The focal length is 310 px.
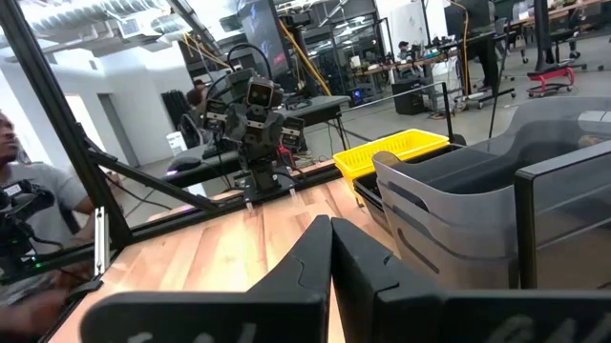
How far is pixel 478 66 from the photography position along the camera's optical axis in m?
4.384

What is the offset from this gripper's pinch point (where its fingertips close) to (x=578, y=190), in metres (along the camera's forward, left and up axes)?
(0.055, -0.137, 0.010)

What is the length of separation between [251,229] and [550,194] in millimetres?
526

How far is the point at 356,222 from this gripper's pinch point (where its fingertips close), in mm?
432

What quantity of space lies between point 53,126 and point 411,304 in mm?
792

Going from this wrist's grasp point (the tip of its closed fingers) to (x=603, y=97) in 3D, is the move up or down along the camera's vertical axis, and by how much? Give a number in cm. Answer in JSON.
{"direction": "up", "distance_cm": 8.6}

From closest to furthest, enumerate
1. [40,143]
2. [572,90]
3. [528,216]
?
[528,216] → [572,90] → [40,143]

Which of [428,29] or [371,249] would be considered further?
[428,29]

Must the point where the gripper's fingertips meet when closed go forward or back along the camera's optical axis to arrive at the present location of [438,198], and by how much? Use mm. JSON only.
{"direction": "forward", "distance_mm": 88}

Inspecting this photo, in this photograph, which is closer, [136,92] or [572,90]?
[572,90]

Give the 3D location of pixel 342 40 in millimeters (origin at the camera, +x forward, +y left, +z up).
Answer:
(4793, -601, 2077)

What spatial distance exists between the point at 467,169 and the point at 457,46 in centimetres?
434.5

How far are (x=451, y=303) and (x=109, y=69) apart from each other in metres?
5.943

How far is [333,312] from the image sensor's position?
13.74 inches

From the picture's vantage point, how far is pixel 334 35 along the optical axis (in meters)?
4.767

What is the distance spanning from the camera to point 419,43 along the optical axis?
4592mm

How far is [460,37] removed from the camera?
3.887m

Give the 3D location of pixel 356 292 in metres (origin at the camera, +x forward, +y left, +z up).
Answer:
(0.070, -0.012, -0.027)

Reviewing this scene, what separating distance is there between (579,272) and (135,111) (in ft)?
18.929

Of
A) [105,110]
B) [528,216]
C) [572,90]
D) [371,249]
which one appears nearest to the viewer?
[371,249]

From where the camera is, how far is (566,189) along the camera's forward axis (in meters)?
0.161

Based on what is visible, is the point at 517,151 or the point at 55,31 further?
the point at 55,31

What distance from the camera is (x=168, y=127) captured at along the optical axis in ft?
16.883

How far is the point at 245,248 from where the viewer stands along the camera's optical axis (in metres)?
0.553

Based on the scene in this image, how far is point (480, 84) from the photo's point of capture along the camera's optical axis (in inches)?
173.37

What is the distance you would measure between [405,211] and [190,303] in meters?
0.236

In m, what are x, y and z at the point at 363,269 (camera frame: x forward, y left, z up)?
(0.067, -0.013, -0.021)
